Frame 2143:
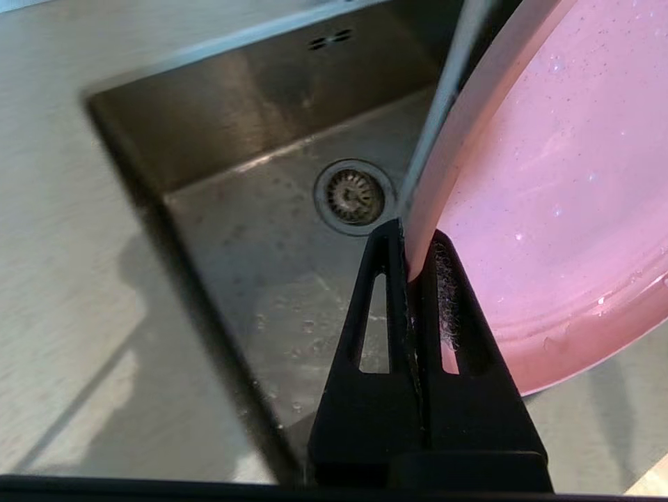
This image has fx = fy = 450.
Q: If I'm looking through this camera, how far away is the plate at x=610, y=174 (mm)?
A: 160
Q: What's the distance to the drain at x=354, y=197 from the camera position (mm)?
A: 605
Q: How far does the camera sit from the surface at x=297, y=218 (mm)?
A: 583
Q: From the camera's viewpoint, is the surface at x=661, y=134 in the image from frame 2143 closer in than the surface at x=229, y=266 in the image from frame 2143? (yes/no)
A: yes
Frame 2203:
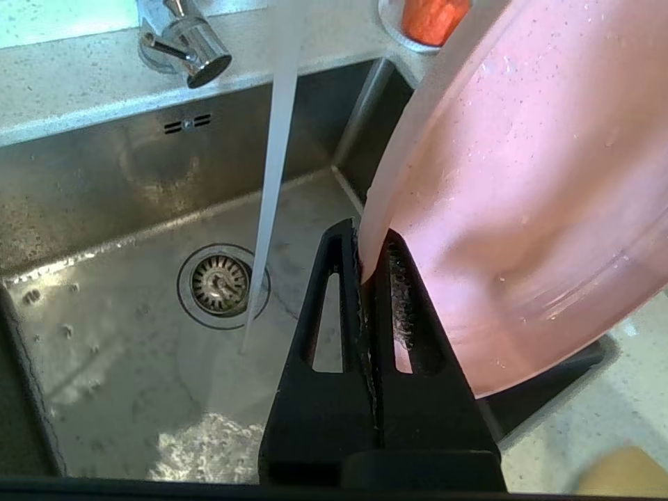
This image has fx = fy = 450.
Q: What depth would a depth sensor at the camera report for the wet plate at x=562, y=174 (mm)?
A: 180
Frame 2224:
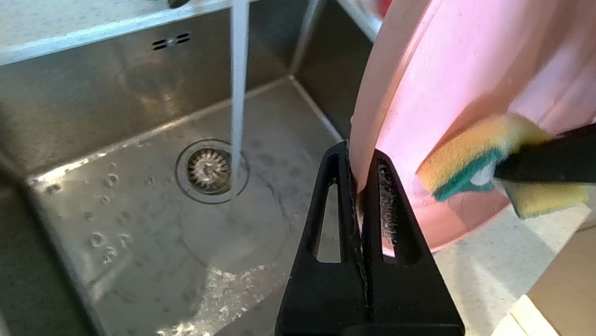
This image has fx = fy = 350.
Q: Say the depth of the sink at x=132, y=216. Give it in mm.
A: 504
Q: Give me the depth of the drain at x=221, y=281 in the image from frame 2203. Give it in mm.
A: 549
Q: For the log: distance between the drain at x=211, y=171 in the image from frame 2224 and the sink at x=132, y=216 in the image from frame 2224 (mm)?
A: 130
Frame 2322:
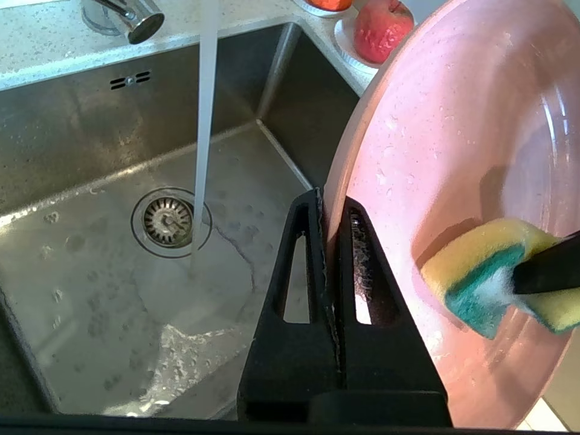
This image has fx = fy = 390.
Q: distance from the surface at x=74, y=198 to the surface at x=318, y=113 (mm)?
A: 366
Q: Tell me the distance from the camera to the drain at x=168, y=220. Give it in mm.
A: 561
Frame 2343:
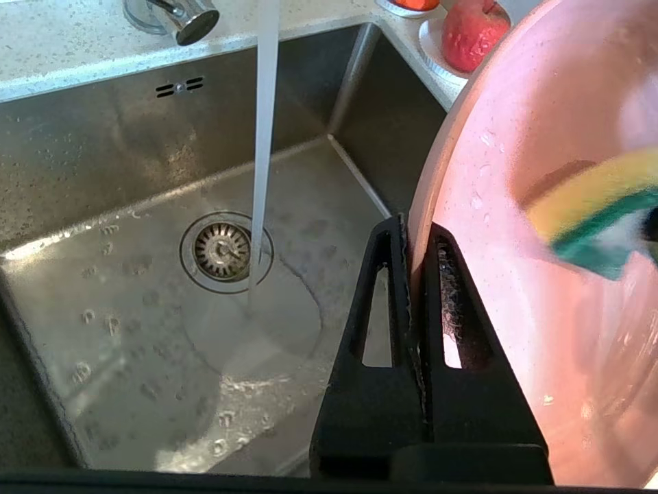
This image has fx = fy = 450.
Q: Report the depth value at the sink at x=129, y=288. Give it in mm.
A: 517
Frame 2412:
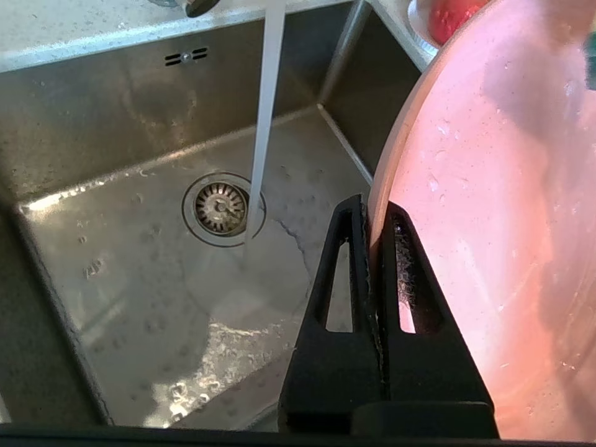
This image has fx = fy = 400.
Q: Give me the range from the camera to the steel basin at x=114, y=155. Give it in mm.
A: 522
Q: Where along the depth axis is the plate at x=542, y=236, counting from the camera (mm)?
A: 193
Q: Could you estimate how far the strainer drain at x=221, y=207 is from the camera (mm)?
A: 561
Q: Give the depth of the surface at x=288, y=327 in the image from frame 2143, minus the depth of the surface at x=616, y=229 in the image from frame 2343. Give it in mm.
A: 371
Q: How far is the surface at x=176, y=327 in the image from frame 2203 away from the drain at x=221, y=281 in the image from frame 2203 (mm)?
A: 77
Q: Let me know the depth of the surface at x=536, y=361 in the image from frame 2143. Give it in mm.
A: 180
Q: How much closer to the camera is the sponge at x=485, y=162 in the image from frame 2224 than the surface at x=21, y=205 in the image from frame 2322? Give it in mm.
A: 329
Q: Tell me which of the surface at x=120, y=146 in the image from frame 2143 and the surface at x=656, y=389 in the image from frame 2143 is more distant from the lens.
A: surface at x=120, y=146 in the image from frame 2143
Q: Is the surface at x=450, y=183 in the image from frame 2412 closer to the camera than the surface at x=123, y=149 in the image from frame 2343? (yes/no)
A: yes
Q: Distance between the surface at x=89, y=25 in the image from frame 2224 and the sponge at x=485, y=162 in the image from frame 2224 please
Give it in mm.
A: 436
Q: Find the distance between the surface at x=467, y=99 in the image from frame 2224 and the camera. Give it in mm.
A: 169
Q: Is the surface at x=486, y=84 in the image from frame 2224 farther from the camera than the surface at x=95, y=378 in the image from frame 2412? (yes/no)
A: no
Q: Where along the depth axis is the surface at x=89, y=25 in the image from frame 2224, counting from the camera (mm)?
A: 410
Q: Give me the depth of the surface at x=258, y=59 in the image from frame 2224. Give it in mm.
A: 582
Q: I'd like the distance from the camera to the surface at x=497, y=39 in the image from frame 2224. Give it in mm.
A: 155
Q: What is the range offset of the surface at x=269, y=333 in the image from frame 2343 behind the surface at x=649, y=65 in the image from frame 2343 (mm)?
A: 360
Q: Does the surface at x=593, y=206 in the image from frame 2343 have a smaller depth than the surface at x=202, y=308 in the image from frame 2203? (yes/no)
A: yes
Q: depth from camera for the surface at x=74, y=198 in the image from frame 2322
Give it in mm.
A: 537
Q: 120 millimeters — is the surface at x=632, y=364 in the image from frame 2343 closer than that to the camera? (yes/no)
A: no
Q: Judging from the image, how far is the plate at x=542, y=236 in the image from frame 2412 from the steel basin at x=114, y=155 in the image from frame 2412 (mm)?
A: 491
